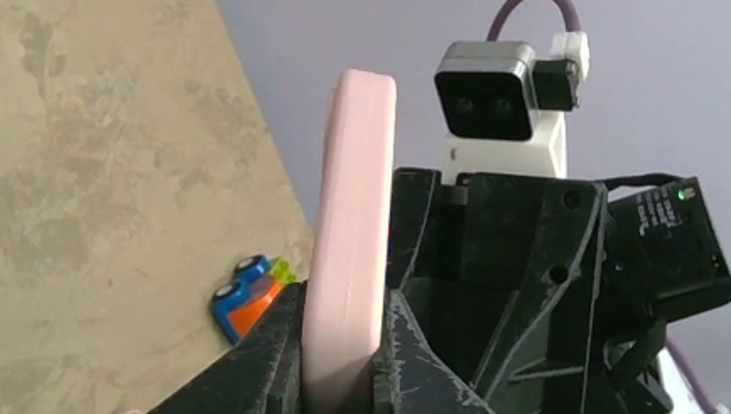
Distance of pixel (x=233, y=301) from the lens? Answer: 0.657 meters.
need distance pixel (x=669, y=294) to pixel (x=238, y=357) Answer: 0.325 meters.
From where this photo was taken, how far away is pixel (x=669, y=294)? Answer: 0.375 meters.
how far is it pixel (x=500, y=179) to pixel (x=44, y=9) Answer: 0.447 meters.
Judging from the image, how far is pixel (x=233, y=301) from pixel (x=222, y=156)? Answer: 0.167 meters.
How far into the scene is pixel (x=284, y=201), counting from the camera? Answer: 0.828 meters.
